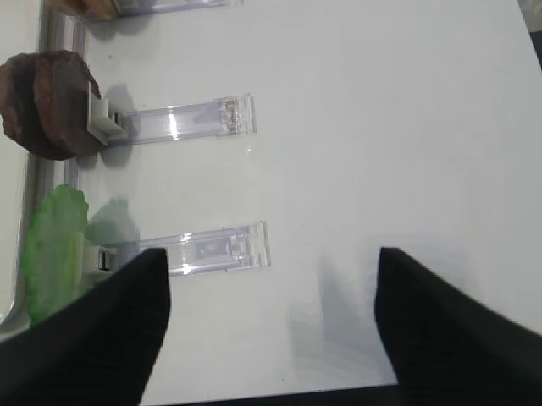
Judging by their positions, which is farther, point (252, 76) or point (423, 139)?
point (252, 76)

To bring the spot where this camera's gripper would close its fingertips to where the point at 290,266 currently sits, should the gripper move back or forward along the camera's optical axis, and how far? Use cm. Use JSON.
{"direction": "forward", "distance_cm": 22.2}

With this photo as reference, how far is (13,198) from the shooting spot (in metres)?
0.378

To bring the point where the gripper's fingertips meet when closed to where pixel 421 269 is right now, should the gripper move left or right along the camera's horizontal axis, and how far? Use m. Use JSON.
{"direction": "right", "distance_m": 0.037}

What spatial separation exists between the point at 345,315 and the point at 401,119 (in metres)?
0.181

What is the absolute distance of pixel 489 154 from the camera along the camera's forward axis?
0.362 m

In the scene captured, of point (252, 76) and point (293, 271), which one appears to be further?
point (252, 76)

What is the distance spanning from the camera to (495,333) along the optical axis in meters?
0.074

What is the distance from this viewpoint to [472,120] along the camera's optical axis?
0.373 m

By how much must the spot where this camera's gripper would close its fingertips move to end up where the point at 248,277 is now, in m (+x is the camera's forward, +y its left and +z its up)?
(0.221, 0.020, -0.048)

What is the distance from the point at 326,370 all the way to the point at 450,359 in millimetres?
264

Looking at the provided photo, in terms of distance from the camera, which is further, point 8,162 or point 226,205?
point 8,162

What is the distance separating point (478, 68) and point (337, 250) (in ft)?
0.717

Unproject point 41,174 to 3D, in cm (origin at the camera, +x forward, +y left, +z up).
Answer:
(38.4, 21.3, 1.4)

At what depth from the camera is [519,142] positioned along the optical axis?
1.194 feet

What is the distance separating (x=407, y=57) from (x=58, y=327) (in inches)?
15.42

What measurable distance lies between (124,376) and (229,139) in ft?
1.007

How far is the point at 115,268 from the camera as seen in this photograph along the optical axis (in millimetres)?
349

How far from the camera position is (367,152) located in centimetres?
37.0

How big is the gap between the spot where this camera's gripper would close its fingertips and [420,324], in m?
0.045

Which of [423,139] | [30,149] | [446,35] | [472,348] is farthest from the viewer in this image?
[446,35]

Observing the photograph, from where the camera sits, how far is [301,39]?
0.411 m

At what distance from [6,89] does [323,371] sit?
0.319m

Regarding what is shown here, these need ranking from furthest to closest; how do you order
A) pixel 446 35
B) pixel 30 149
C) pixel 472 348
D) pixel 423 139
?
1. pixel 446 35
2. pixel 423 139
3. pixel 30 149
4. pixel 472 348

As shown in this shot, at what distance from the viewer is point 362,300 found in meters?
0.332

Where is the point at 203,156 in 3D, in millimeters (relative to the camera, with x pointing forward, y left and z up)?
(380, 64, 30)

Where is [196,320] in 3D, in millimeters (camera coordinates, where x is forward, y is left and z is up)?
(336, 62, -106)
